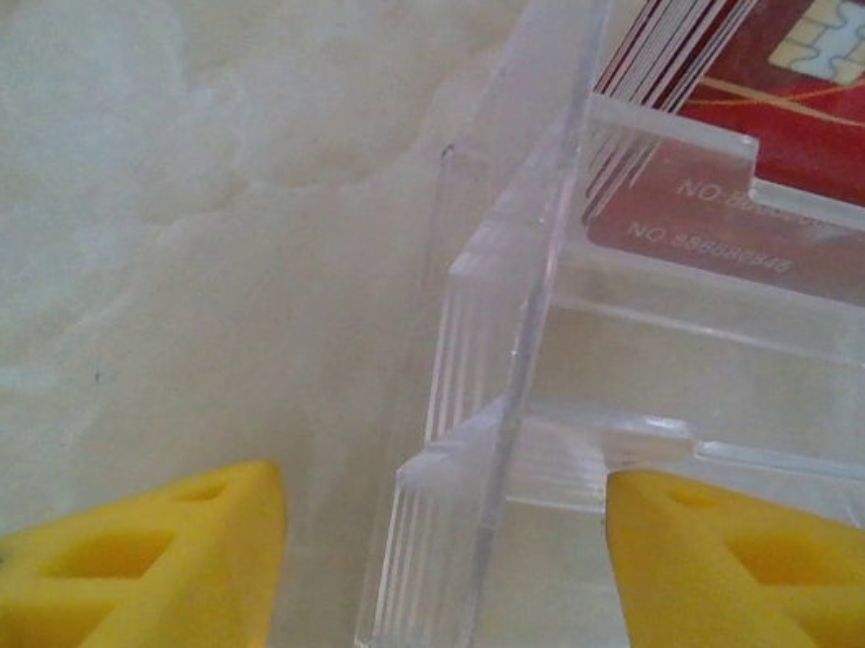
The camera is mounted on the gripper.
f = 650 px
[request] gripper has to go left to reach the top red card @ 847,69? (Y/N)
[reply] N
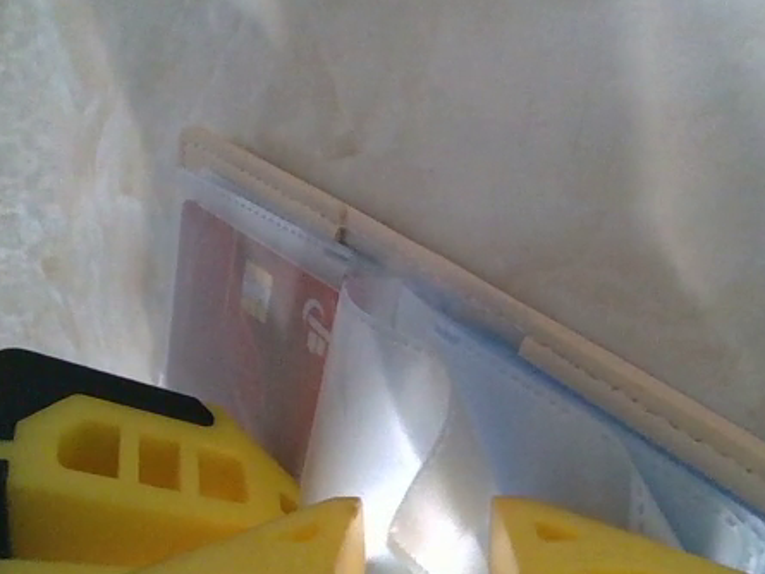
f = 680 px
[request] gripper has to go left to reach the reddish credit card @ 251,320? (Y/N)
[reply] Y
